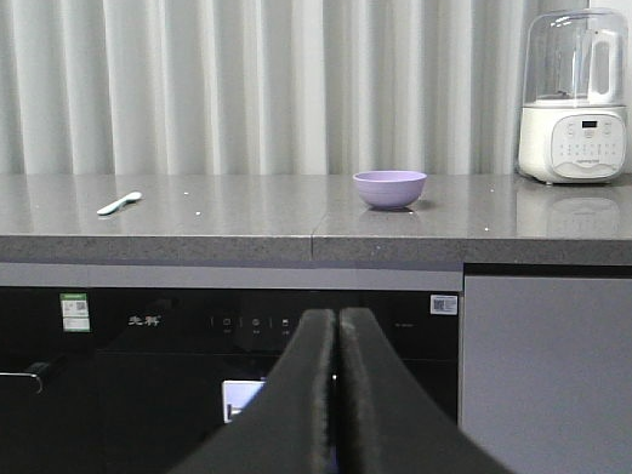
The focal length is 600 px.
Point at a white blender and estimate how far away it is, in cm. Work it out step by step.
Position in the image: (573, 96)
Endpoints: (570, 183), (578, 11)
Apparent size = sqrt((578 - 570)**2 + (183 - 11)**2) = 172 px
Actual size ~ 35.8 cm
Distance from the camera = focal length * actual size / apparent size = 600 * 35.8 / 172 = 124.9 cm
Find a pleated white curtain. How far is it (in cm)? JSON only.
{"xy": [256, 52], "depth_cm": 148.9}
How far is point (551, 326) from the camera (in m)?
0.890
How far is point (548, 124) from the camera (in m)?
1.248
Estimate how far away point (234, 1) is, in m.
1.496
